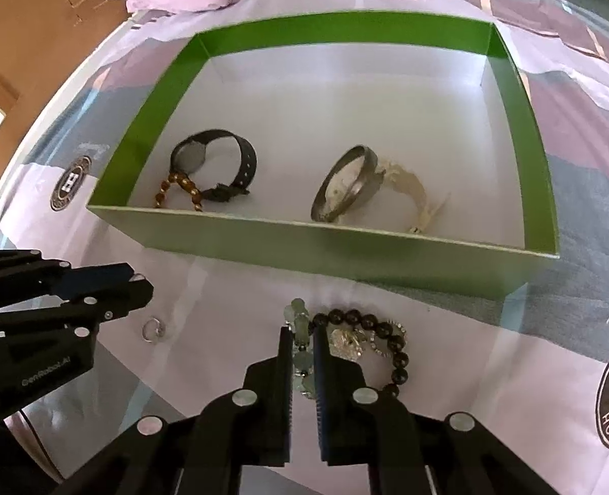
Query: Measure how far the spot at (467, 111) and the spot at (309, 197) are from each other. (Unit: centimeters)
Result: 15.7
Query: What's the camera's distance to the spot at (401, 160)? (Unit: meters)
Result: 0.217
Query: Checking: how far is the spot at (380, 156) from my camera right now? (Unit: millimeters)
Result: 222
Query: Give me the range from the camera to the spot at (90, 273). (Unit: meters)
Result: 0.156
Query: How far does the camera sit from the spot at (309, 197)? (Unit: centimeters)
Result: 22.1
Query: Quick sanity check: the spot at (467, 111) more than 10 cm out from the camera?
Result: yes
